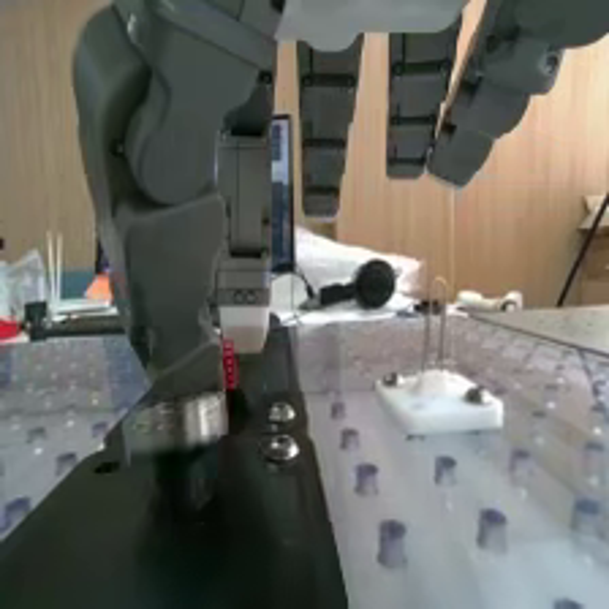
Prompt: What's the additional depth of the surface at (x=42, y=107) compared with the surface at (x=39, y=292)?
Response: Approximately 56.5 inches.

Prompt: From the camera, how far is the surface at (x=594, y=512)?
Response: Approximately 3.5 inches.

Prompt: Along the viewing direction, how far away is the surface at (x=303, y=449)?
Response: Approximately 4.3 inches.

Prompt: What's the as-the-crow-flies distance from the surface at (x=9, y=145) to the surface at (x=594, y=512)?
Response: Approximately 130.1 inches.

Prompt: Between the surface at (x=322, y=346) and the surface at (x=42, y=107), what's the distance?
Response: Approximately 120.4 inches.

